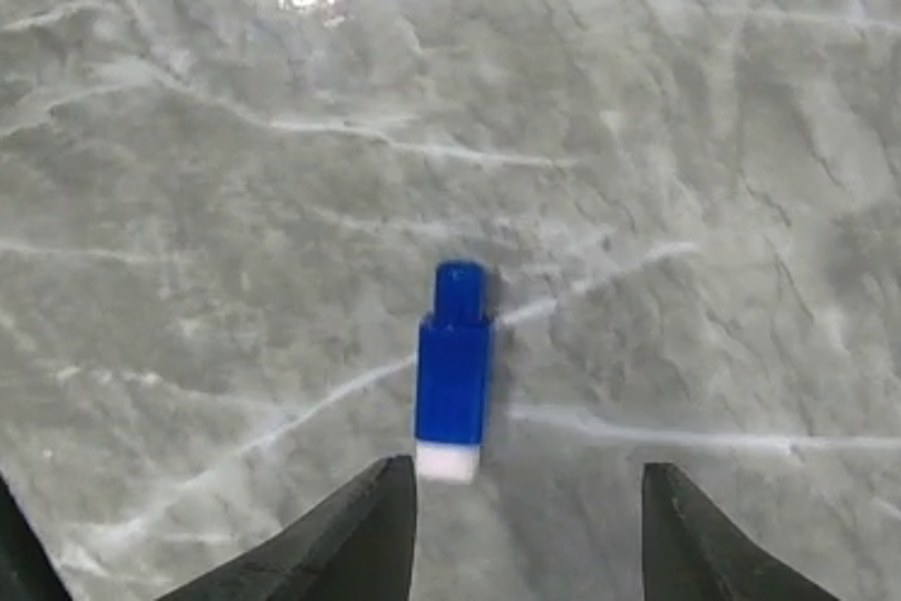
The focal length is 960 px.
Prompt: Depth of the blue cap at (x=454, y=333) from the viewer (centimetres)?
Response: roughly 17 centimetres

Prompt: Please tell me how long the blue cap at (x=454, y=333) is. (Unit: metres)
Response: roughly 0.03 metres

